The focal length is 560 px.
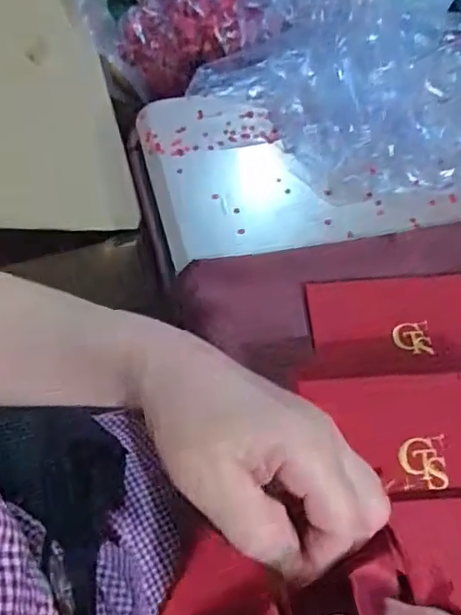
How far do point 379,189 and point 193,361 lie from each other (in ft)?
0.905

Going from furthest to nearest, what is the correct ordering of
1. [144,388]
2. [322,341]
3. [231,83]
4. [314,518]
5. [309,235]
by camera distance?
[231,83] > [309,235] > [322,341] > [144,388] > [314,518]

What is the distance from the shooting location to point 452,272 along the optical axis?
0.419 m

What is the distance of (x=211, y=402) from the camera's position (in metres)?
0.230

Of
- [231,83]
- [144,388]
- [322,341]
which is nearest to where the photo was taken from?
[144,388]

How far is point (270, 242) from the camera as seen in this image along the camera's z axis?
1.441 feet

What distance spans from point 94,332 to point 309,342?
175 mm

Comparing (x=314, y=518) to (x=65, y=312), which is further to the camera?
(x=65, y=312)

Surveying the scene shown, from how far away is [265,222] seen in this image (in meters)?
0.448

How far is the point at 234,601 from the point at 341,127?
1.235 feet

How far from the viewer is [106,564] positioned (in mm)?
425

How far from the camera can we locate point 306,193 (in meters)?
0.459

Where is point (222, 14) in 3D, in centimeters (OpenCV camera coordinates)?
(-0.8, -35.7, 71.9)

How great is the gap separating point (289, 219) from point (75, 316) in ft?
0.716

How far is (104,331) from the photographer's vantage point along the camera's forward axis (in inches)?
10.67

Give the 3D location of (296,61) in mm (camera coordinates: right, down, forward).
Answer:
(58, -210, 497)

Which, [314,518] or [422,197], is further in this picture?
[422,197]

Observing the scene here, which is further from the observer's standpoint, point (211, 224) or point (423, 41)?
point (423, 41)

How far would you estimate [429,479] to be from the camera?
1.004ft

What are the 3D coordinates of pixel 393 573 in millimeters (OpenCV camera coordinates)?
(72, 117, 235)

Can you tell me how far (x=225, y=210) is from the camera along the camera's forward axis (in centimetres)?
45.4

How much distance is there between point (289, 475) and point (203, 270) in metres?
0.228

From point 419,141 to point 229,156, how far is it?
0.160 meters
